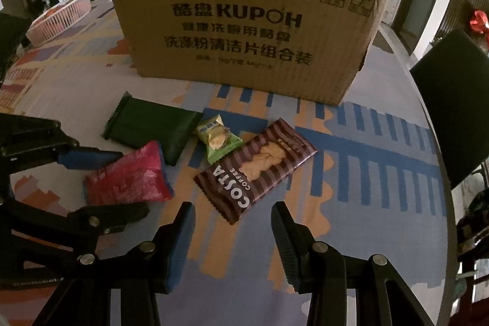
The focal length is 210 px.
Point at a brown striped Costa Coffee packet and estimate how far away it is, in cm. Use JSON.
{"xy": [238, 180], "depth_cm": 15.2}
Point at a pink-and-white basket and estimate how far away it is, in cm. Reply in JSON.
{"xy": [80, 6], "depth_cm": 38.5}
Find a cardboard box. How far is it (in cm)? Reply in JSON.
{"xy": [282, 15], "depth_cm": 13.0}
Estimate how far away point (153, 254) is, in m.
0.071
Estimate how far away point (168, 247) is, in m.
0.076
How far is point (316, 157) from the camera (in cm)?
17.0
